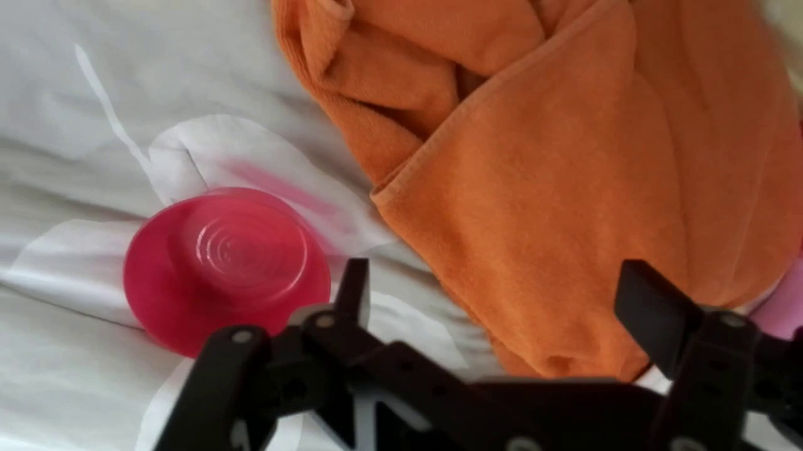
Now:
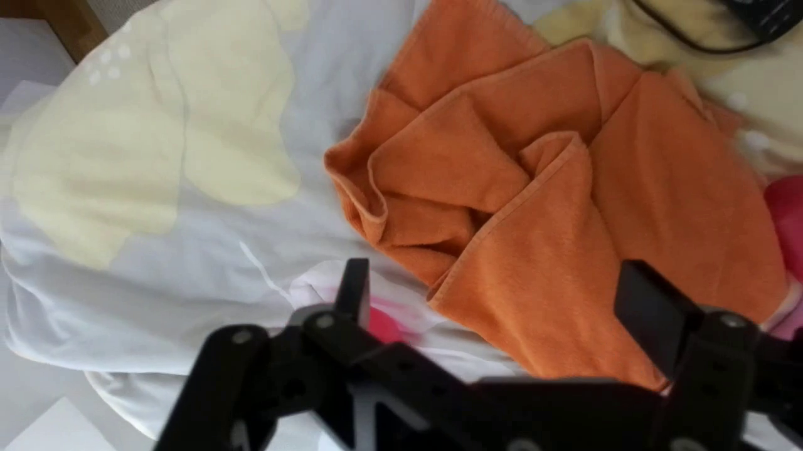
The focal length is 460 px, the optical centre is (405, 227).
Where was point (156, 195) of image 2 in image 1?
out of view
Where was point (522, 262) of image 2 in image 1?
[529, 141]
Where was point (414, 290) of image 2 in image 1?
[351, 190]
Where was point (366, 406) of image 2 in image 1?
on the gripper
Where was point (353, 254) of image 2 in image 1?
[269, 113]
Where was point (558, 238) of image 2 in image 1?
[588, 106]
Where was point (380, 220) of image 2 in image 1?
[342, 13]
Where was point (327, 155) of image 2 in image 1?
out of view
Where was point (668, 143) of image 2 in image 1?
[719, 22]
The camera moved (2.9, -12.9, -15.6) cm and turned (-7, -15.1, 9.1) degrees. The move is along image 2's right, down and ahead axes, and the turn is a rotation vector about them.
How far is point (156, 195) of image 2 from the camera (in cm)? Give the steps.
In image 1: out of view, so can't triangulate
Estimated depth ≈ 43.6 cm
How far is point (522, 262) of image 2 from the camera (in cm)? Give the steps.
In image 1: (529, 141)
Lens distortion: small
With the camera's turn undone = (529, 141) rotated by (7, 15.1, -9.1) degrees = (656, 35)
Shift in y = 35 − 262 = -227 px
Pixels from centre = 35 − 227 = -192 px
Depth = (focal length × move down − pixels from centre × move ahead) ÷ shift = (460 × (-12.9) − (-192) × (-15.6)) ÷ (-227) = (-5934 − 2995.2) ÷ (-227) = -8929.2 ÷ (-227) = 39.3 cm
